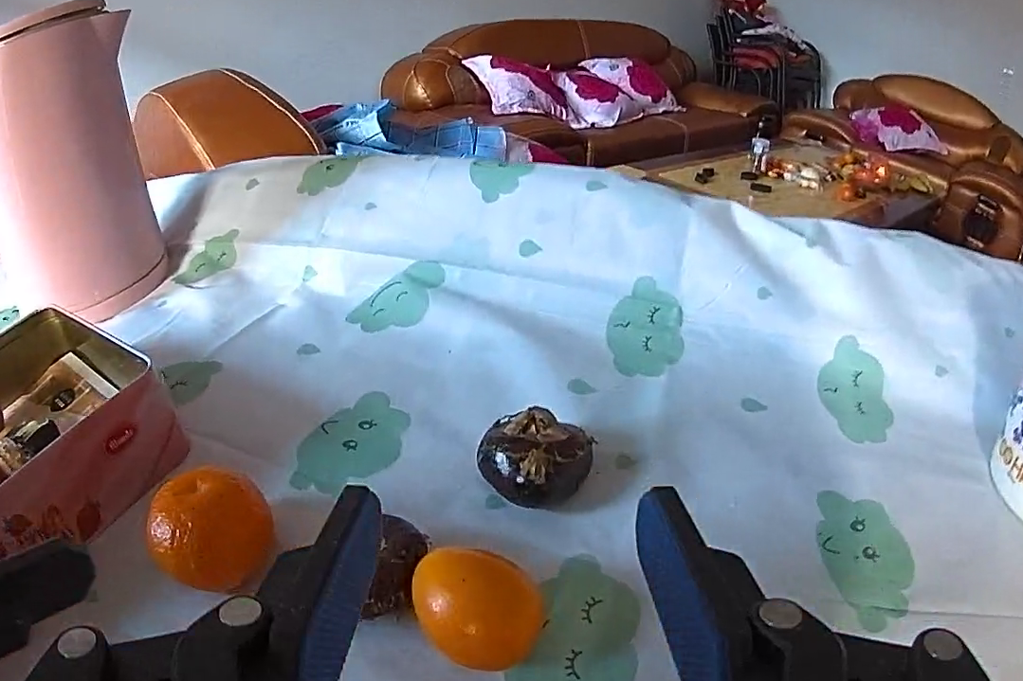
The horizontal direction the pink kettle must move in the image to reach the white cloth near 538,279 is right.
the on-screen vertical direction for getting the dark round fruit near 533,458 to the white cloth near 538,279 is up
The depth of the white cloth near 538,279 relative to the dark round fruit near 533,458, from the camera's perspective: farther.
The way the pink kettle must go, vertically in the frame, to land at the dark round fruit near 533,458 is down.
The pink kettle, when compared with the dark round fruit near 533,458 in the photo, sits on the left.
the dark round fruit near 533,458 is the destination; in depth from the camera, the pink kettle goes closer
